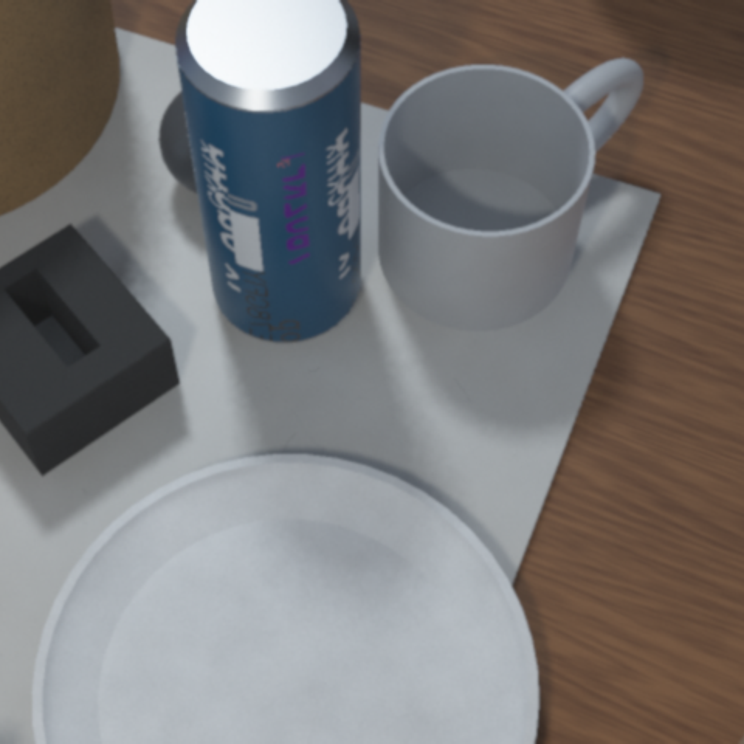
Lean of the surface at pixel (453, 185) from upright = 90 degrees
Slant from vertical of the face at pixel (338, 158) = 0 degrees
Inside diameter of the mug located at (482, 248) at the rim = 7 centimeters
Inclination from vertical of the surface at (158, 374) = 0 degrees
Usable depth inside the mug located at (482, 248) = 6 centimeters
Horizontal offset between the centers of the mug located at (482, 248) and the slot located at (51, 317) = 15 centimeters
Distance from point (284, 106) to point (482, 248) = 10 centimeters
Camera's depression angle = 60 degrees
